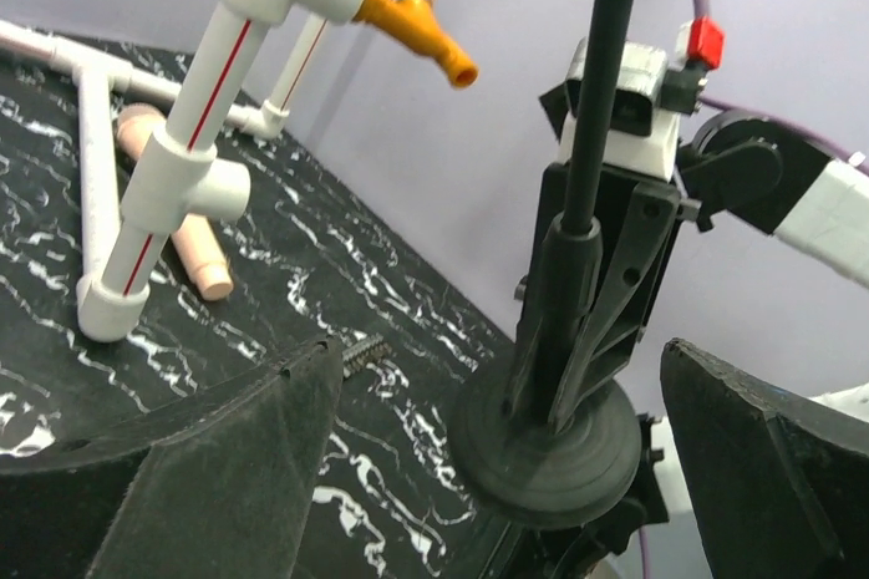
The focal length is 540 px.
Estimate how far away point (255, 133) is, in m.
0.700
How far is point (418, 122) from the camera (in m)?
0.741
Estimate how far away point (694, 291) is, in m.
0.676
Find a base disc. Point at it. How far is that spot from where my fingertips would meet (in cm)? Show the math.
Where the fingertips would meet: pixel (499, 349), depth ≈ 14.9 cm
Base disc: pixel (545, 478), depth ≈ 26.9 cm
Forward = object depth - fingertip depth = 26.9 - 14.9 = 12.0 cm
Right of the fingertips ≈ 2.1 cm
Down from the fingertips ≈ 7.9 cm
Total distance = √(forward² + right² + down²) = √(12.0² + 2.1² + 7.9²) = 14.5 cm
